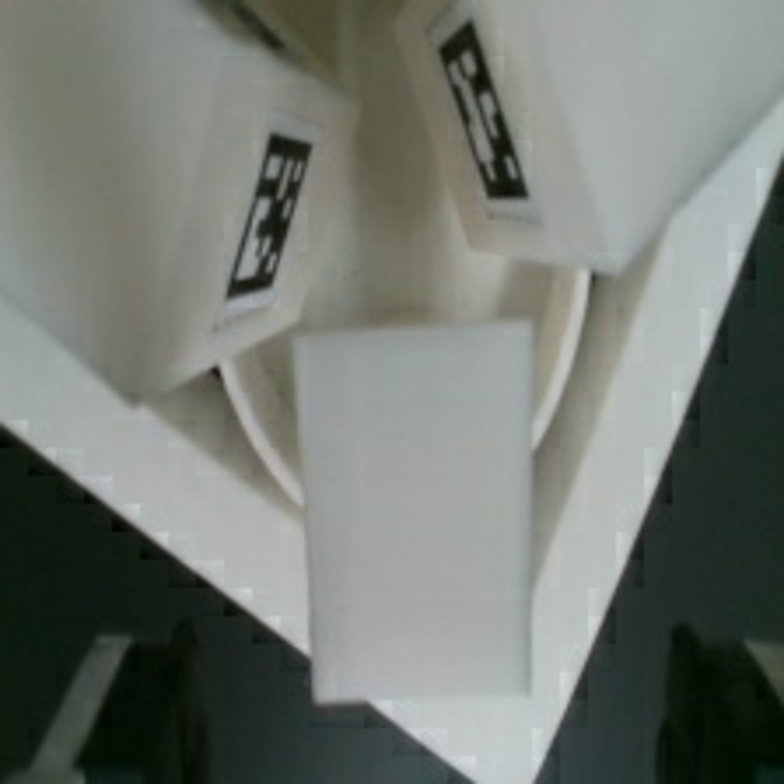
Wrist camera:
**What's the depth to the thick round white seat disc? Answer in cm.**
The camera is 14.4 cm from the thick round white seat disc.

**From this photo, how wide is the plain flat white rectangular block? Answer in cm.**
Maybe 3.4 cm.

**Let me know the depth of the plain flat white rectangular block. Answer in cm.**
I'd estimate 8.3 cm.

